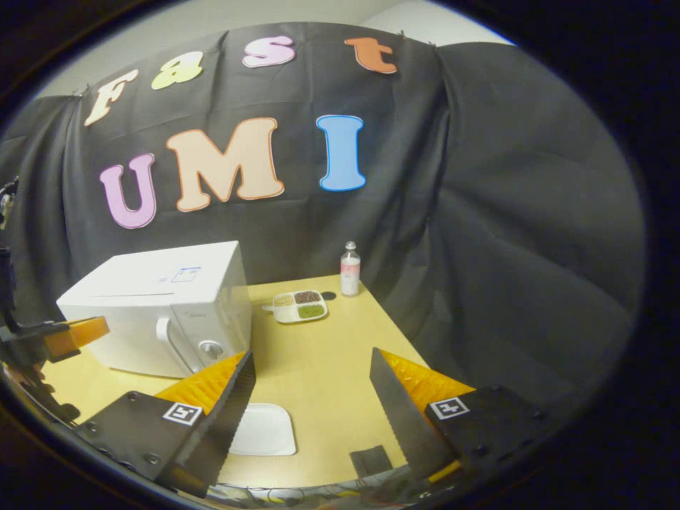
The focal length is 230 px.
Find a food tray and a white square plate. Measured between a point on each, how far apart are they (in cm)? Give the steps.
Food tray: pixel (299, 306), depth ≈ 64.4 cm
White square plate: pixel (266, 430), depth ≈ 28.2 cm
Offset across the image ≈ 18.9 cm
Depth offset = 64.4 - 28.2 = 36.2 cm
Straight-line distance = sqrt(offset across the image^2 + depth offset^2) = sqrt(18.9^2 + 36.2^2) = 40.8 cm
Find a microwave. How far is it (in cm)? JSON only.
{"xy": [159, 312], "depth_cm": 30.5}
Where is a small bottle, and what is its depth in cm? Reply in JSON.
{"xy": [349, 269], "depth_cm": 66.9}
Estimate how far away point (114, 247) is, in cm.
61.1
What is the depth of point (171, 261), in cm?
44.6
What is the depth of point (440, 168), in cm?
66.6
